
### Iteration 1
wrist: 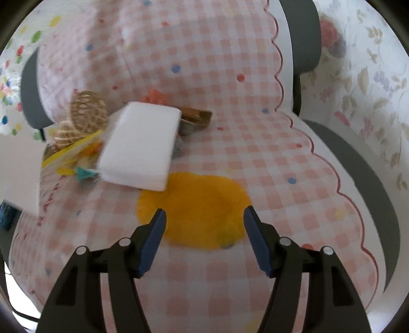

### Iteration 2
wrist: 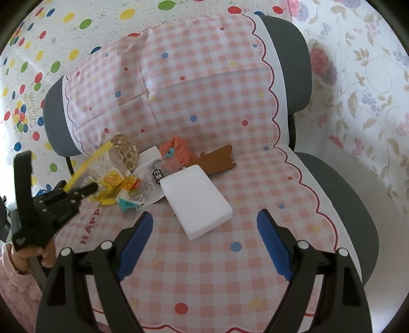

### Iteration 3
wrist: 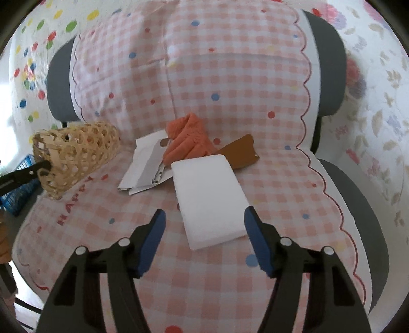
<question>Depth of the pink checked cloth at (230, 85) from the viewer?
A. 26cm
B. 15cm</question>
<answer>A.</answer>
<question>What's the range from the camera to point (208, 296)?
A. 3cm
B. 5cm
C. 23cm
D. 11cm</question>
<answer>D.</answer>
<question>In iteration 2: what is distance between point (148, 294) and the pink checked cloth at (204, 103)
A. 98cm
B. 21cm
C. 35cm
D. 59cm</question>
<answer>C.</answer>
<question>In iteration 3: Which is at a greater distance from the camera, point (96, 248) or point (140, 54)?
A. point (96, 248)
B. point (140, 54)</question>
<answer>B.</answer>
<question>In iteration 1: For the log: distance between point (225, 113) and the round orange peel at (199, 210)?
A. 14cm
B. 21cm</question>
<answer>B.</answer>
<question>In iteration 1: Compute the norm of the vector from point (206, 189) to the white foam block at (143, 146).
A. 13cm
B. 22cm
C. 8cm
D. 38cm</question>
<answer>C.</answer>
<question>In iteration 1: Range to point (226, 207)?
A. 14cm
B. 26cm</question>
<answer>A.</answer>
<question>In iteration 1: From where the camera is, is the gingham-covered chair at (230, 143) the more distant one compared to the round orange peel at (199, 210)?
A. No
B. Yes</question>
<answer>B.</answer>
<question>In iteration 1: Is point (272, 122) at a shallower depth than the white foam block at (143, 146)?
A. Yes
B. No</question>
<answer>B.</answer>
